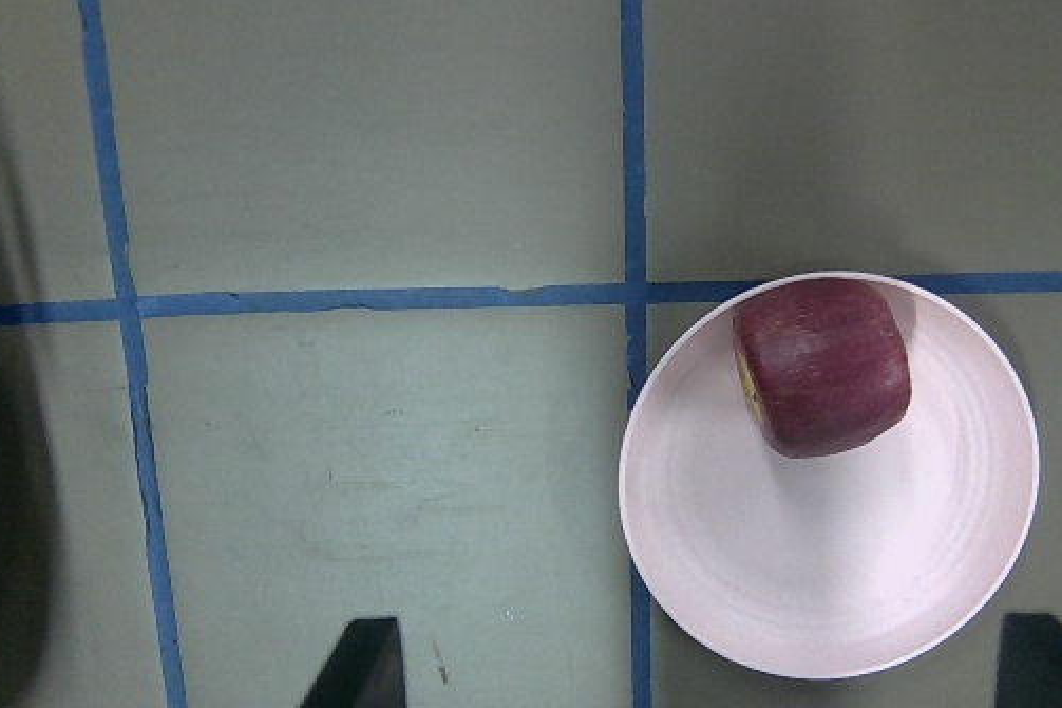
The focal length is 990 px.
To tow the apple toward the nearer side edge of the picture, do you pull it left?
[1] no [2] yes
1
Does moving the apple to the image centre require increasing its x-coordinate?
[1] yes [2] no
2
